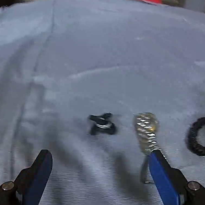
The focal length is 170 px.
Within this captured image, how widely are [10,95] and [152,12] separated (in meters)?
0.52

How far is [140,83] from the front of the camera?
25.3 centimetres

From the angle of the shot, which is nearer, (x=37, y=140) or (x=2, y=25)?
(x=37, y=140)

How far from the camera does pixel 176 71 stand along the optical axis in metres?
0.27

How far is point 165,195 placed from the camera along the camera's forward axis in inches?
2.97

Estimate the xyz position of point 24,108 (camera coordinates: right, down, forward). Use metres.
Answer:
(-0.120, 0.008, 0.239)

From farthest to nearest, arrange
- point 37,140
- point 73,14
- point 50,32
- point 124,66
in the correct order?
1. point 73,14
2. point 50,32
3. point 124,66
4. point 37,140

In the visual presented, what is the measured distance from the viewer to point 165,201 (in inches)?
2.91

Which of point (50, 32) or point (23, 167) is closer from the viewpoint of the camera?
point (23, 167)

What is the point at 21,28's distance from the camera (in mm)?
476

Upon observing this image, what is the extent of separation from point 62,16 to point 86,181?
51.2cm

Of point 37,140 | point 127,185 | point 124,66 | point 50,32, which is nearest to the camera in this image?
point 127,185

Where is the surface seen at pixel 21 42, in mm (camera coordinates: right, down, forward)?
(-230, -174, 421)

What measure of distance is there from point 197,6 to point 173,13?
2.169 ft

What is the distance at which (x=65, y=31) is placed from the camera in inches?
17.62

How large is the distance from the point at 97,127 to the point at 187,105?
0.420 feet

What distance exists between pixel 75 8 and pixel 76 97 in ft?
1.45

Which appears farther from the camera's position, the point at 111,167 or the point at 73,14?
the point at 73,14

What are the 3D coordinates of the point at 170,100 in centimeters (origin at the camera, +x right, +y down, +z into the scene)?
(9.6, -0.3, 22.3)

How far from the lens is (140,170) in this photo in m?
0.16

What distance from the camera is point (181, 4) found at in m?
0.89

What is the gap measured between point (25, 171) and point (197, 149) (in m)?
0.17

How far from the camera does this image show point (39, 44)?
1.321 feet
